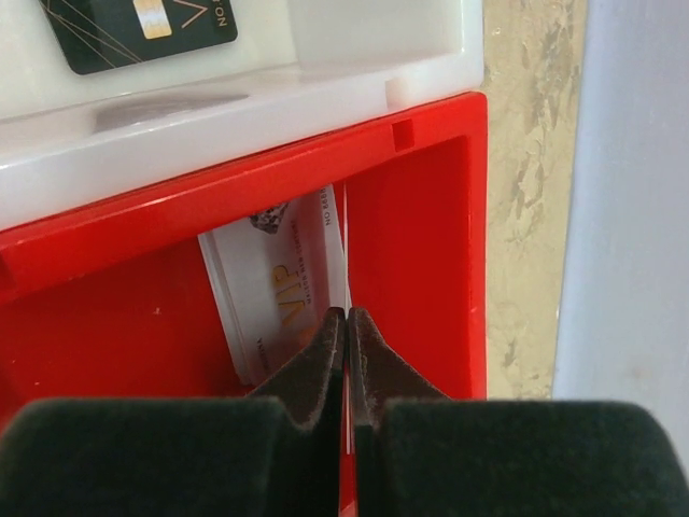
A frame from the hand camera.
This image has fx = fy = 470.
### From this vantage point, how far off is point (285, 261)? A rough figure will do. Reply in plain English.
Looks like 18 centimetres.

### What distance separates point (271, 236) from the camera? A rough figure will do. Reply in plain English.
That's 18 centimetres.

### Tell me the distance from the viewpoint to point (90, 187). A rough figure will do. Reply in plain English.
Depth: 8 centimetres.

